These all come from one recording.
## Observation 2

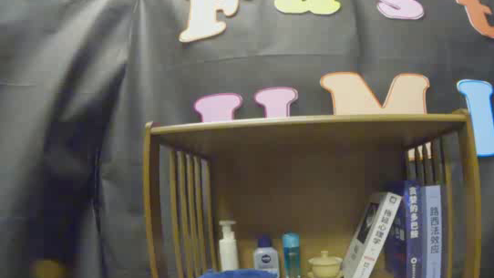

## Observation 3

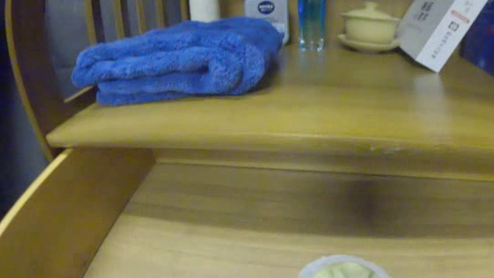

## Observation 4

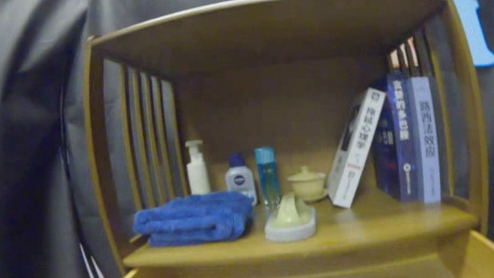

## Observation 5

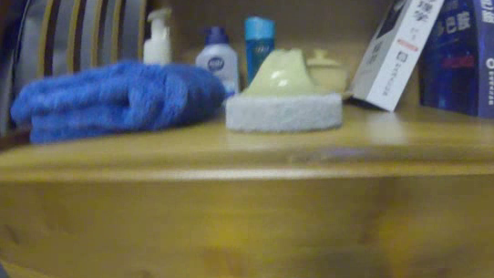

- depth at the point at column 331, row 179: 12 cm
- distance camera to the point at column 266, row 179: 12 cm
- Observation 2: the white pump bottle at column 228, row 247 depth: 69 cm
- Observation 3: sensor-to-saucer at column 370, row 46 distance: 35 cm
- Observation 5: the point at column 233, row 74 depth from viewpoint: 42 cm
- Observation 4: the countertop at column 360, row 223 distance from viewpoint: 41 cm
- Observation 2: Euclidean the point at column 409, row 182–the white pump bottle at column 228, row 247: 46 cm
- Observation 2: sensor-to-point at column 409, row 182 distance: 55 cm
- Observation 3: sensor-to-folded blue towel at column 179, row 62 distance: 22 cm
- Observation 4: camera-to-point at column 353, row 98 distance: 69 cm
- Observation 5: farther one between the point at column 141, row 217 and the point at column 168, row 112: the point at column 168, row 112
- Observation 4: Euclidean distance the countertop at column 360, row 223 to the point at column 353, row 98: 40 cm
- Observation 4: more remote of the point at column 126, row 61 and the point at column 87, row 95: the point at column 126, row 61
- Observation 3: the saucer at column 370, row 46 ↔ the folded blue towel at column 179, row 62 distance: 25 cm
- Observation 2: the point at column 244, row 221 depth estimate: 78 cm
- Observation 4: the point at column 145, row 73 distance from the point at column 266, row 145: 34 cm
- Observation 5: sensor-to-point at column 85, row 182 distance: 14 cm
